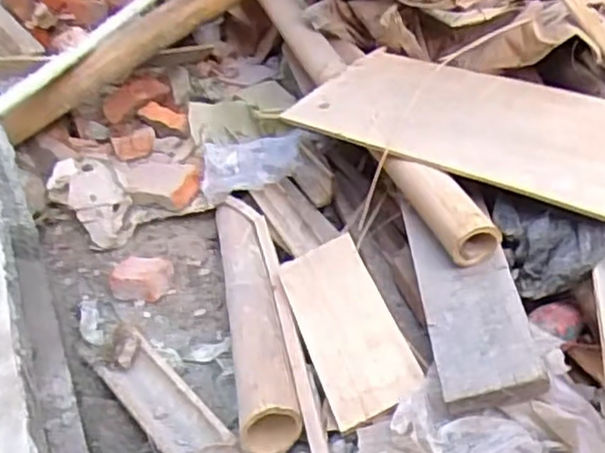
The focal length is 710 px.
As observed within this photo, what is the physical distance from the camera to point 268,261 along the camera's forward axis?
3.509ft

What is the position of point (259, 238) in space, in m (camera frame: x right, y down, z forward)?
(-0.068, 0.020, 1.147)

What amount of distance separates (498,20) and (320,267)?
456 millimetres

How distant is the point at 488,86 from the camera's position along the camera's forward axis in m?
1.021

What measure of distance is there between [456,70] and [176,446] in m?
0.648

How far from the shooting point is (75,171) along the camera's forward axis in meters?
1.436

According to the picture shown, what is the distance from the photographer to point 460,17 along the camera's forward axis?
1.055 meters

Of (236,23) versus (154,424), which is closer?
(154,424)

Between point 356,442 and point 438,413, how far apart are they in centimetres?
10.5

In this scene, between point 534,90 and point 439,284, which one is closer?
point 439,284

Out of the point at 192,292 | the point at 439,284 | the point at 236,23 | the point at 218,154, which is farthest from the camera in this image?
the point at 236,23

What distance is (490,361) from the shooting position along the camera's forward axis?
0.717 meters

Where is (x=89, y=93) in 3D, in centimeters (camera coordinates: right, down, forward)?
(-41.9, -26.2, 147.6)

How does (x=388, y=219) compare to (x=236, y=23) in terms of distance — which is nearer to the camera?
(x=388, y=219)

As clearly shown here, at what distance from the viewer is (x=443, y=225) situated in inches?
33.43

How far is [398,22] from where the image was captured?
1.101 metres

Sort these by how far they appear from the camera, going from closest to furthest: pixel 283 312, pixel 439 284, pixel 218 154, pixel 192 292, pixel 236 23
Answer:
pixel 439 284
pixel 283 312
pixel 192 292
pixel 218 154
pixel 236 23

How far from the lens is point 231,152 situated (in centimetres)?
133.1

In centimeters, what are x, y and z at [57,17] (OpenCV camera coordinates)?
(-50.7, -43.3, 157.0)

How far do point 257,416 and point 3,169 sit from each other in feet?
1.823

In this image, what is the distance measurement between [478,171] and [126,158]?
34.94 inches

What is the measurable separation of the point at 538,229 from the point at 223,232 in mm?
580

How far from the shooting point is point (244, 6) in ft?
5.080
